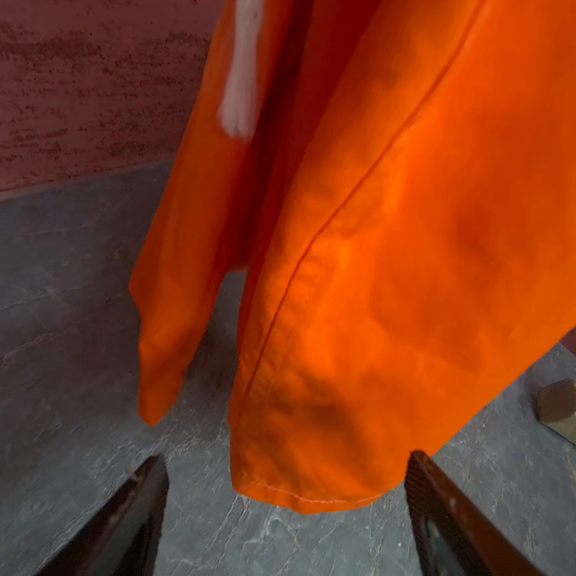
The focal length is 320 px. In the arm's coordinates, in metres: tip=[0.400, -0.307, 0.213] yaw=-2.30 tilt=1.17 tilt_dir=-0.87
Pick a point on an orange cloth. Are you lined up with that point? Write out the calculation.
Orange cloth: at (483, 150)
Spot straight below the gripper: (199, 530)
Offset right in the image ≈ 0.037 m
Offset up in the image ≈ 0.065 m
Image right, in the arm's axes = (cos(yaw), sin(yaw)) = (cos(-2.30), sin(-2.30)) = (-0.666, -0.746)
Image up, in the arm's axes = (-sin(yaw), cos(yaw)) = (0.746, -0.666)
Move = offset right · image right + offset up · image up = 0.037 · (-0.666, -0.746) + 0.065 · (0.746, -0.666) = (0.024, -0.071) m
Target = tip + move = (0.400, -0.307) + (0.024, -0.071) = (0.424, -0.378) m
Length of the move = √(0.024² + (-0.071)²) = 0.075 m
Lined up (within 0.02 m)? 0.075 ≥ 0.02, so no
